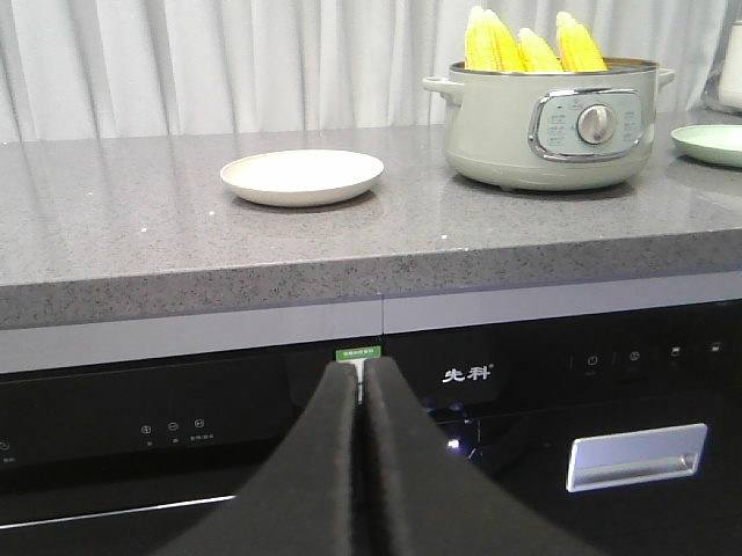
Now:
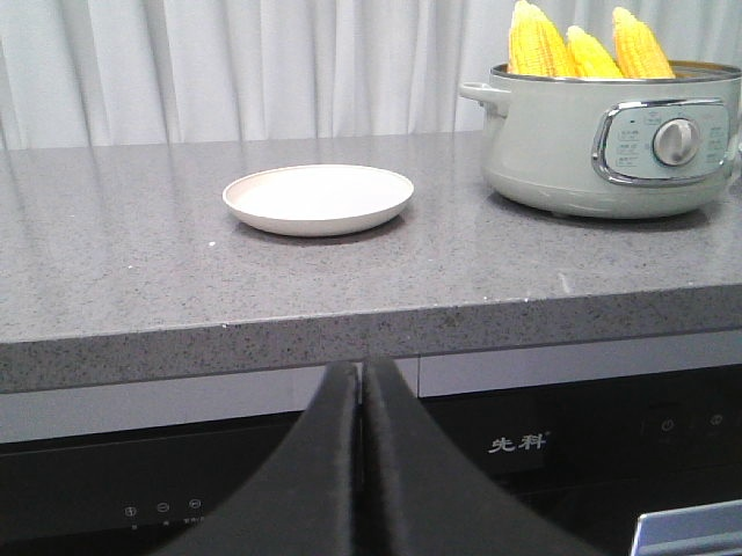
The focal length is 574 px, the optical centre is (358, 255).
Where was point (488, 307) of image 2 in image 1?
[436, 255]
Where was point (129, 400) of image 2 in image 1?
[146, 331]
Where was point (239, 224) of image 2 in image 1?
[235, 198]
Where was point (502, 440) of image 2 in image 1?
[453, 371]
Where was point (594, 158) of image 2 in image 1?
[530, 139]
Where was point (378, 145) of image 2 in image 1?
[360, 136]
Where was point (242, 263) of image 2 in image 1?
[237, 226]
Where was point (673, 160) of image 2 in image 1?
[593, 139]
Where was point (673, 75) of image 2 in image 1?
[602, 69]
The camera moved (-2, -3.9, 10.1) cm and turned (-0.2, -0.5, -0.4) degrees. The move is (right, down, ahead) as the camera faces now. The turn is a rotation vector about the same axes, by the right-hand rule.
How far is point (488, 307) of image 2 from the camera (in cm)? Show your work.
Same point in image 1: (436, 255)
Lens distortion: small
With the camera's turn undone = (436, 255) rotated by (0.2, 0.5, 0.4) degrees = (441, 254)
Disparity in y = 254 - 307 = -53 px
Pixels from centre = 254 - 255 = -1 px
Depth = (focal length * move down - pixels from centre * move ahead) / disparity = (574 * (-3.9) - (-1) * 10.1) / (-53) = (-2238.6 - (-10.1)) / (-53) = -2228.5 / (-53) = 42.0 cm
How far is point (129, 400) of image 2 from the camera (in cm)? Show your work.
Same point in image 1: (146, 331)
Lens distortion: small
With the camera's turn undone = (146, 331) rotated by (0.2, 0.5, 0.4) degrees = (151, 327)
Disparity in y = 327 - 400 = -73 px
Pixels from centre = 327 - 255 = 72 px
Depth = (focal length * move down - pixels from centre * move ahead) / disparity = (574 * (-3.9) - 72 * 10.1) / (-73) = (-2238.6 - 727.2) / (-73) = -2965.8 / (-73) = 40.6 cm
